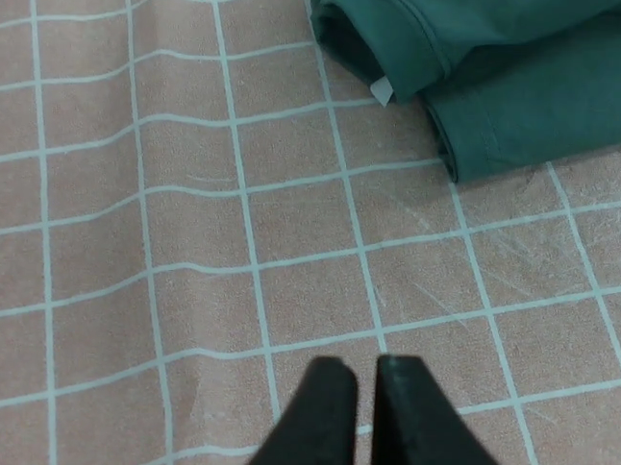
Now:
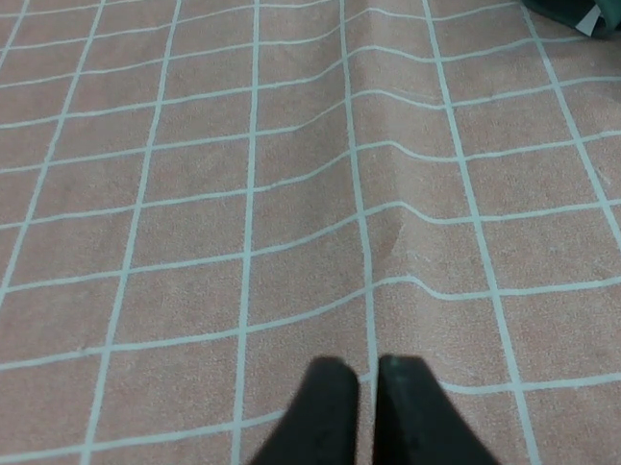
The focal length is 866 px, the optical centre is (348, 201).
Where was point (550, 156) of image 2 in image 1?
[336, 267]
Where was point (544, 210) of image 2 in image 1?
[327, 341]
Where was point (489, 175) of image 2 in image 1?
[280, 290]
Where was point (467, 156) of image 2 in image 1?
[260, 263]
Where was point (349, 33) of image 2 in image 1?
[139, 84]
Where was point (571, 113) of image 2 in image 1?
[357, 213]
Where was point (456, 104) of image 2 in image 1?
[250, 189]
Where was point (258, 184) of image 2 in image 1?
[56, 297]
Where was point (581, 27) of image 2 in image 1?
[373, 91]
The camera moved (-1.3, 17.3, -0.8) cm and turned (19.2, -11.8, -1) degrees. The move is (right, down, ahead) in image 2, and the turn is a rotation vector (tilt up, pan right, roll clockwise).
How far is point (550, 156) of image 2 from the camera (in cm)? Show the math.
Match in image 1: (336, 267)
Lens distortion: small
With the camera's turn undone = (336, 267) rotated by (-19.2, 11.8, 1) degrees = (521, 586)
Parallax in y = 586 - 156 = 430 px
Pixels from centre = 586 - 201 = 385 px
Depth = (focal length · move down - pixels from centre · move ahead) / parallax = (866 · 17.3 - 385 · (-0.8)) / 430 = (14981.8 - (-308)) / 430 = 15289.8 / 430 = 35.6 cm
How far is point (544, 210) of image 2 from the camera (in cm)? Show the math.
Match in image 1: (327, 341)
Lens distortion: small
With the camera's turn undone = (327, 341) rotated by (-19.2, 11.8, 1) degrees = (512, 677)
Parallax in y = 677 - 210 = 467 px
Pixels from centre = 677 - 201 = 476 px
Depth = (focal length · move down - pixels from centre · move ahead) / parallax = (866 · 17.3 - 476 · (-0.8)) / 467 = (14981.8 - (-380.8)) / 467 = 15362.6 / 467 = 32.9 cm
